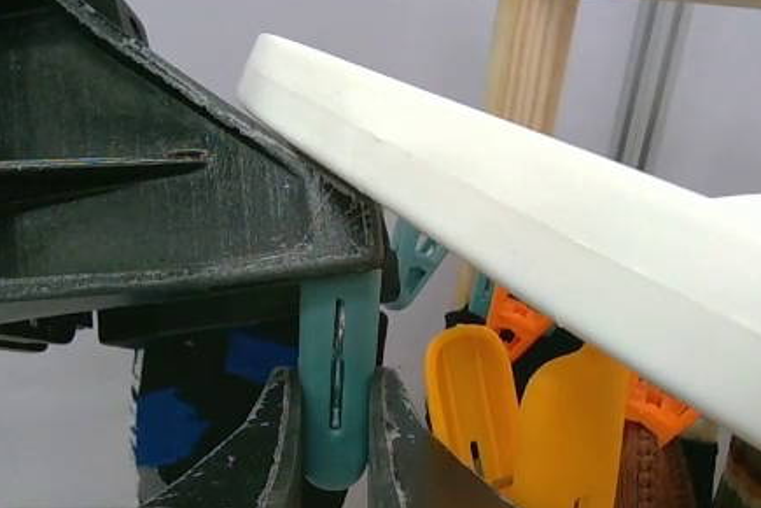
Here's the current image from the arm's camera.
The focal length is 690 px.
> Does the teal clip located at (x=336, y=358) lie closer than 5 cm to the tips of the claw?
Yes.
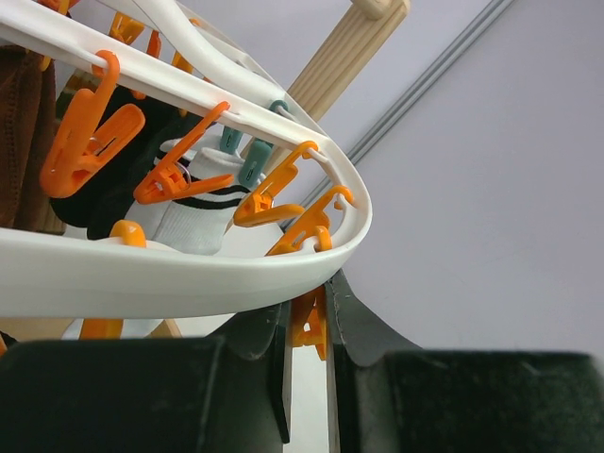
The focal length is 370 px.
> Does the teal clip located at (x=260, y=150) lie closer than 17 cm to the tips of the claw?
Yes.
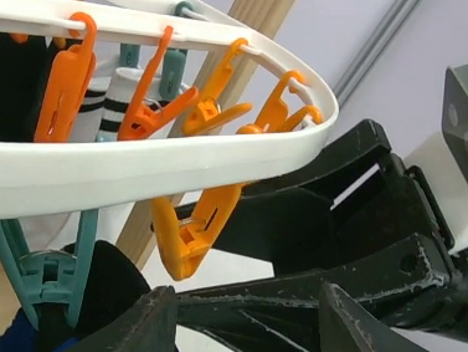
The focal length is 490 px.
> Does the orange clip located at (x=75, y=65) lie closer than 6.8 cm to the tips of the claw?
No.
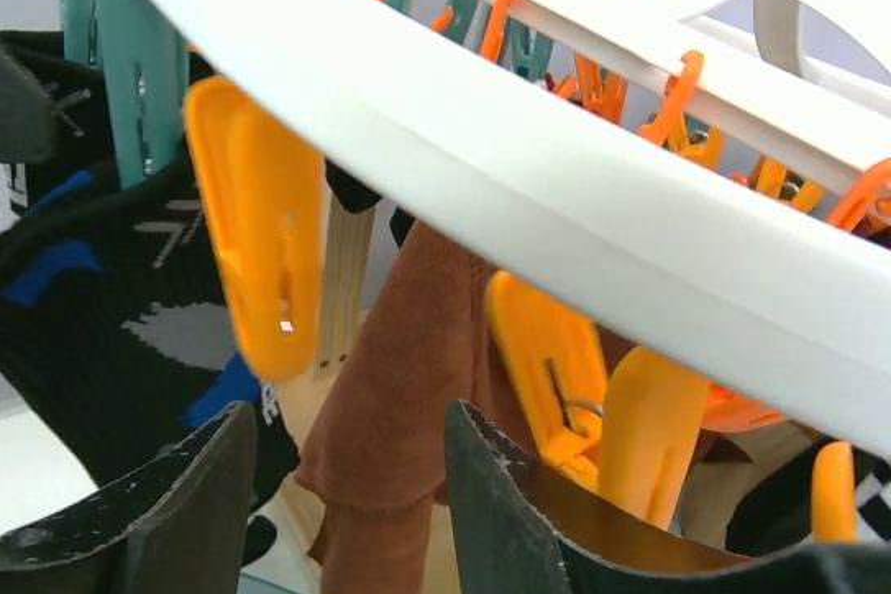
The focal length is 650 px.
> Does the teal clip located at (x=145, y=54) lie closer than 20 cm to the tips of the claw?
Yes.
